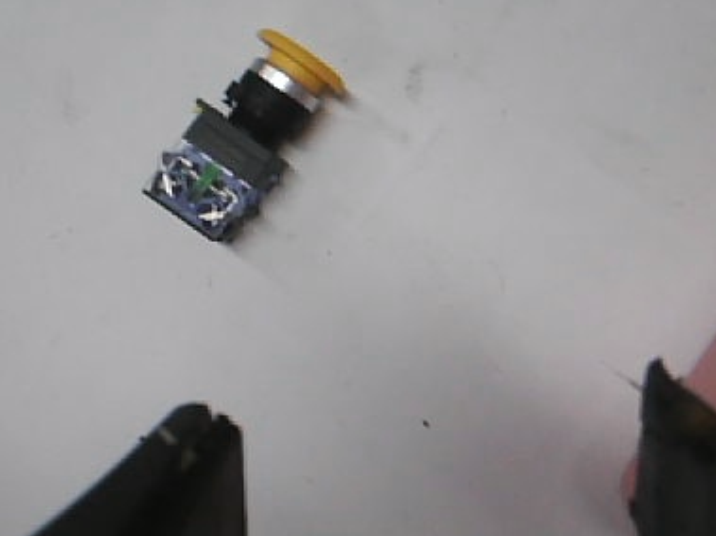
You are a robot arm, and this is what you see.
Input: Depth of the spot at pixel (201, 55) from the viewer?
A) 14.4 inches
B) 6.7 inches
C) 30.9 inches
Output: A
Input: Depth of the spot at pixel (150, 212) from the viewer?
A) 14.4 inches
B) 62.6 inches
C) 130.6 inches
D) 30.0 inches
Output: A
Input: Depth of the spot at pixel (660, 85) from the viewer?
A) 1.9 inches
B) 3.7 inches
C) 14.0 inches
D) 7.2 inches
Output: C
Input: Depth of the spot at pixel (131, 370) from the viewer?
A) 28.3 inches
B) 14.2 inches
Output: B
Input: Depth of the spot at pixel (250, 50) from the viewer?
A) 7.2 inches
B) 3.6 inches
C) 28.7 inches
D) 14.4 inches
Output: D
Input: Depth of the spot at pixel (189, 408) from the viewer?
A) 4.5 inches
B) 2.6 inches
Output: A
